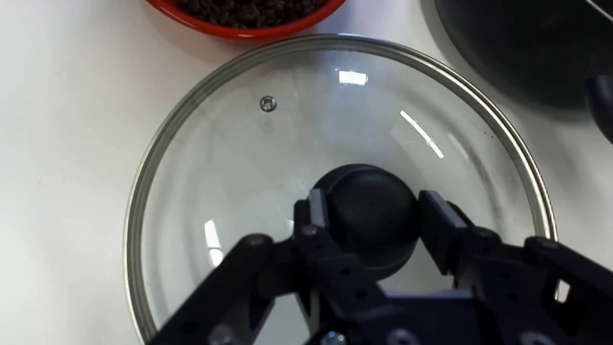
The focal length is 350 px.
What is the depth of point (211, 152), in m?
0.233
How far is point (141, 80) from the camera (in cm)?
25.0
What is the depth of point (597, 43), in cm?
19.8
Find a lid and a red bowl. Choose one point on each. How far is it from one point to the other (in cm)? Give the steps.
Lid: pixel (331, 101), depth ≈ 24.5 cm
Red bowl: pixel (284, 30), depth ≈ 21.0 cm
Gap in the image plane ≈ 4.7 cm
Depth gap = 24.5 - 21.0 = 3.5 cm
Total distance = sqrt(gap in the image plane^2 + depth gap^2) = sqrt(4.7^2 + 3.5^2) = 5.9 cm
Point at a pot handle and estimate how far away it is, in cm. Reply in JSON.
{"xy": [599, 84], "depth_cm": 18.0}
